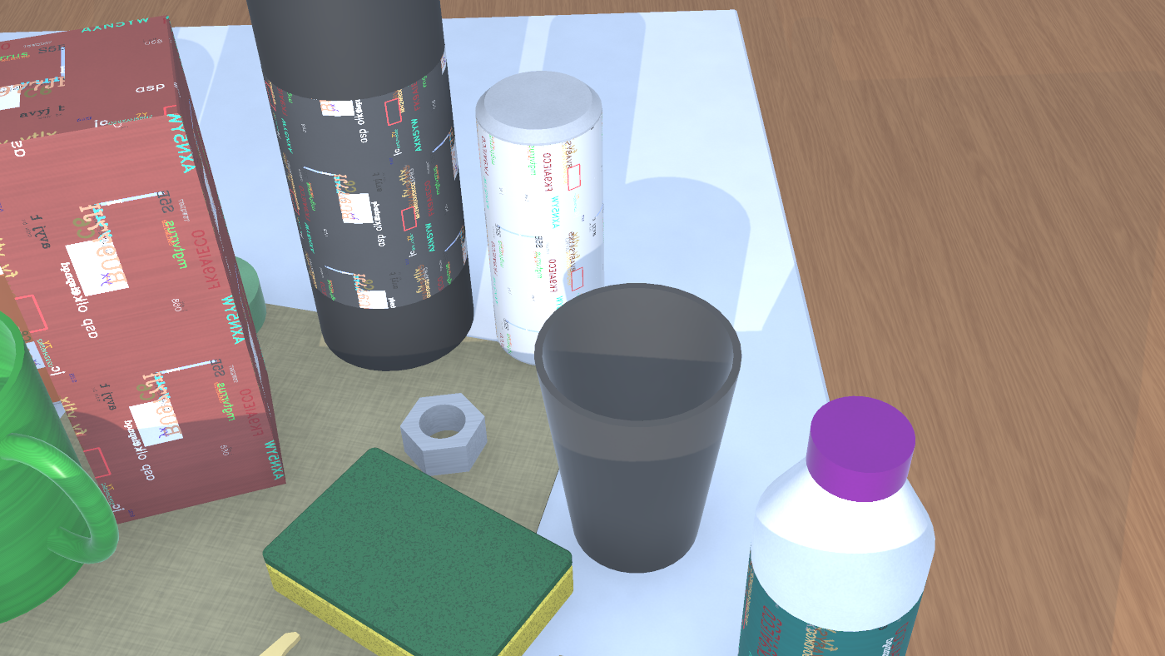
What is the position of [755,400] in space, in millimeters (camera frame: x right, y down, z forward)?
(80, 33, 567)

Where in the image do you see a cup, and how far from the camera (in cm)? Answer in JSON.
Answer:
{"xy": [637, 376], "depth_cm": 50.0}

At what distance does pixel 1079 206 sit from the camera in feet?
6.45

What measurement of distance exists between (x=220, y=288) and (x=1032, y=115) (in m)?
1.97

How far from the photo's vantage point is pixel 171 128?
0.41 m

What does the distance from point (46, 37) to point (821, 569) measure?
0.33 m

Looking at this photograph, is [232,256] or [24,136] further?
[232,256]

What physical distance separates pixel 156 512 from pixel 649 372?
21.8 centimetres

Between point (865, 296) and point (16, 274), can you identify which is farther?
point (865, 296)

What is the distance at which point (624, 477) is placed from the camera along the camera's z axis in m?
0.45

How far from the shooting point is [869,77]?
2262 millimetres

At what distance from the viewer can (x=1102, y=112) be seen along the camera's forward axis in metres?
2.16

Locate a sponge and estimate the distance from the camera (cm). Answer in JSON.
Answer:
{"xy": [418, 566], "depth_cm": 47.1}

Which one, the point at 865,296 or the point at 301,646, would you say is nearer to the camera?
the point at 301,646

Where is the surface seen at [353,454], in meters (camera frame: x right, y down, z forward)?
(-0.102, 0.056, 0.546)

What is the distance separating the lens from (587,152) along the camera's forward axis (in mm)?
507

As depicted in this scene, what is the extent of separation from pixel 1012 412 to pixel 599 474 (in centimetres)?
132.2

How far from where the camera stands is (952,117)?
2.16 metres

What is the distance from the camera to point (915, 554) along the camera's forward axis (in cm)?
36.9
